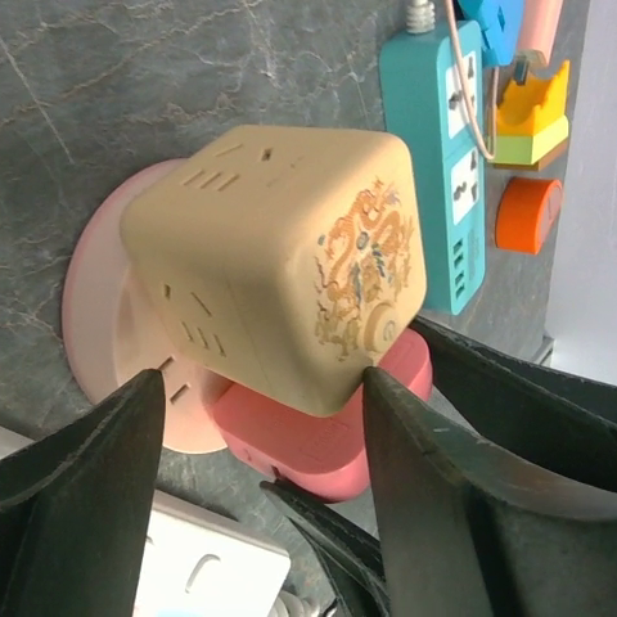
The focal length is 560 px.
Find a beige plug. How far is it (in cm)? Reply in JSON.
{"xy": [271, 237], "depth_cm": 11.1}
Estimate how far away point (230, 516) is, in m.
0.262
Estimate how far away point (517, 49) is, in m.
0.352
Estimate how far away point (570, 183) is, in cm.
59.4
